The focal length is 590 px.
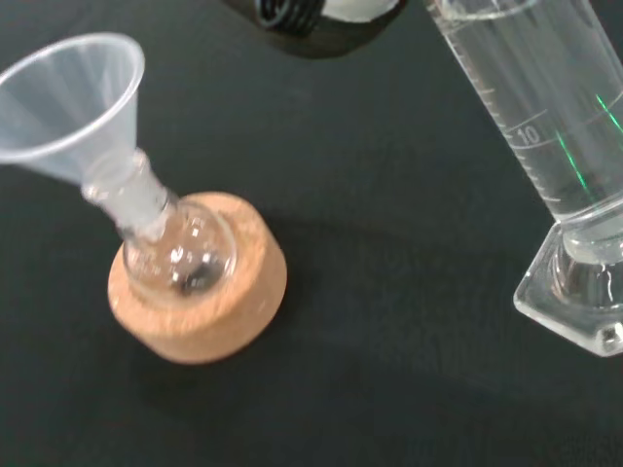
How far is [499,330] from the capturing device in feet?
0.804

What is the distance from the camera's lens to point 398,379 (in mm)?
247

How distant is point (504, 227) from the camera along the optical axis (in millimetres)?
272

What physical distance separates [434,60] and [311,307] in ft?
0.560

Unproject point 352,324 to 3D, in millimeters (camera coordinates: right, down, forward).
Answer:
(17, 41, 266)

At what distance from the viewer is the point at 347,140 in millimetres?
333

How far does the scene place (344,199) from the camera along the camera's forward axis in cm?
31.0

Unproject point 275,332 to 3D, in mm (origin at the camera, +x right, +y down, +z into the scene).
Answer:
(-18, 45, 275)

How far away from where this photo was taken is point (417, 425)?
23.5cm

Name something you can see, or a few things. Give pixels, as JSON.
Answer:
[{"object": "cylinder", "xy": [544, 127]}, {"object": "funnel", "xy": [68, 101]}]

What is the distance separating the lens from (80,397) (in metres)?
0.287

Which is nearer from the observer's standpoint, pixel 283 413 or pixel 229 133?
pixel 283 413

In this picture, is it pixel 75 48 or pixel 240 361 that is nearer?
pixel 75 48

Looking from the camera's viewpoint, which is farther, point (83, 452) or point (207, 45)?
point (207, 45)

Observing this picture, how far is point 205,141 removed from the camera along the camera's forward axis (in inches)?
14.49

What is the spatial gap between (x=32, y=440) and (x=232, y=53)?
0.270m

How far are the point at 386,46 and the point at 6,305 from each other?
27.0cm

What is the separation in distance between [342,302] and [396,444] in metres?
0.068
